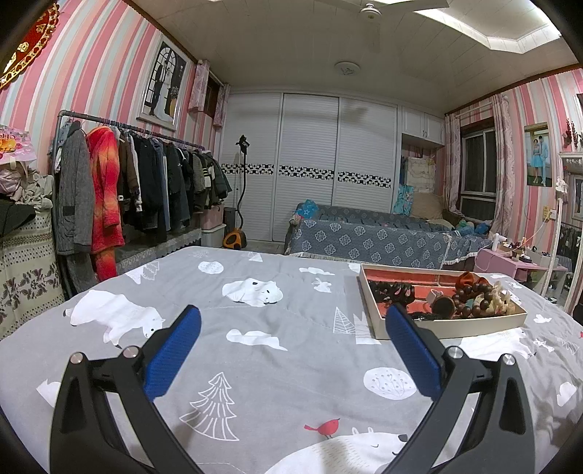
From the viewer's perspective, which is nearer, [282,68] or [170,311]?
[170,311]

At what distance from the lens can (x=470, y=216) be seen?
2669 mm

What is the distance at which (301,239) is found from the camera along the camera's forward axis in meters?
1.61

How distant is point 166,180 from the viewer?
154.7 cm

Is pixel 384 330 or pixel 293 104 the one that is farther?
pixel 293 104

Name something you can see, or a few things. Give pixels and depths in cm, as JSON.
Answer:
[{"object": "bedspread", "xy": [255, 365], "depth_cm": 21.9}, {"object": "clothes rack", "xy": [139, 182], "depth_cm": 118.0}, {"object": "beads", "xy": [470, 297], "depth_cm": 33.6}, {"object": "box", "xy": [452, 326], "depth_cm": 25.2}]

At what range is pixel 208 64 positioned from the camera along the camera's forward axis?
2.20m

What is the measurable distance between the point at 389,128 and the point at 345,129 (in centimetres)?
76.5

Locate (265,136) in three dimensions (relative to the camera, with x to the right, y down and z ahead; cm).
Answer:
(-42.8, -168.6, 339.5)

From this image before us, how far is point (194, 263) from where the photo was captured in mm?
479

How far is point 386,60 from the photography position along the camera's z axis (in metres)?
1.93

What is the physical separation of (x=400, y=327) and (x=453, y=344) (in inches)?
10.80

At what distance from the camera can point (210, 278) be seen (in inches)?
16.61

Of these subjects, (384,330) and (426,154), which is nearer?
(384,330)

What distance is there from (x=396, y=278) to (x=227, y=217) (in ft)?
10.18

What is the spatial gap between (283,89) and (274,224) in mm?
2333

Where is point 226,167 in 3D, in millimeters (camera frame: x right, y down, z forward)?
(-1113, -1221, 3548)

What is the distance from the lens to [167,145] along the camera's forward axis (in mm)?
1599
